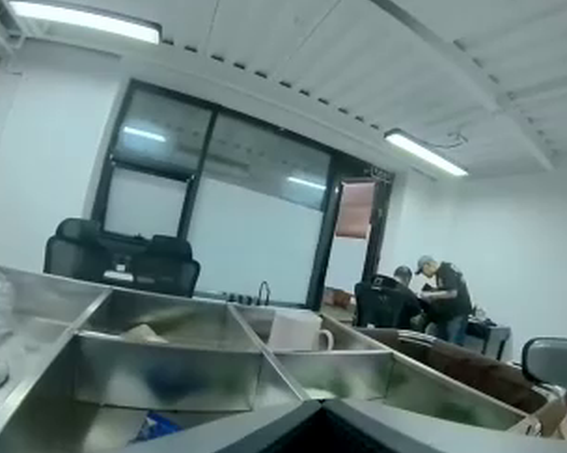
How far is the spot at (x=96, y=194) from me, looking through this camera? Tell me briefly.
That's 245 centimetres.
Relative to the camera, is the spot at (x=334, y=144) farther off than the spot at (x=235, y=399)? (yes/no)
yes
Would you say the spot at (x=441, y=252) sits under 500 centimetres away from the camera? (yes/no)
yes
